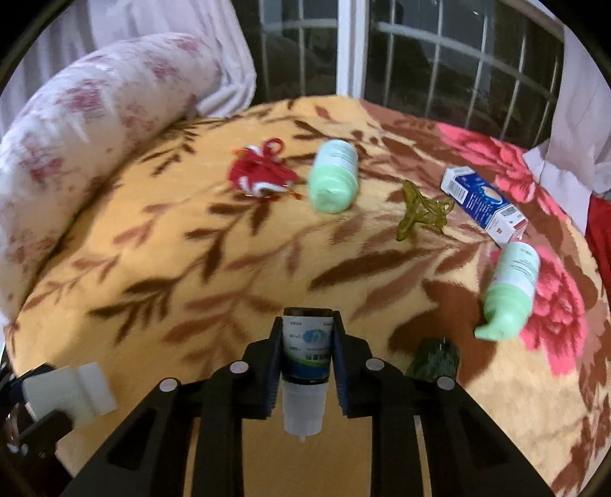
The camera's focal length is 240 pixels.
more remote of the surface at (352, 306) and the surface at (276, 64) ... The surface at (276, 64).
depth gap the surface at (144, 103) vs the surface at (438, 231) ... 44 millimetres.
the surface at (384, 216) distance to camera ... 221 millimetres.
